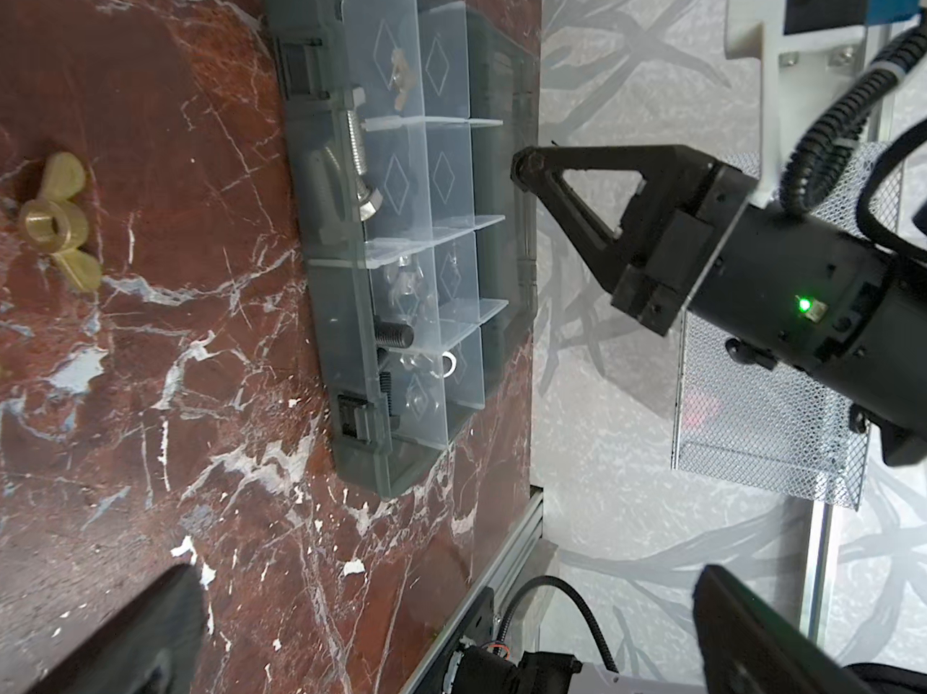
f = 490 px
The gap between the jaw tips and the dark grey organizer box @ (361,475) is about 0.237 meters.
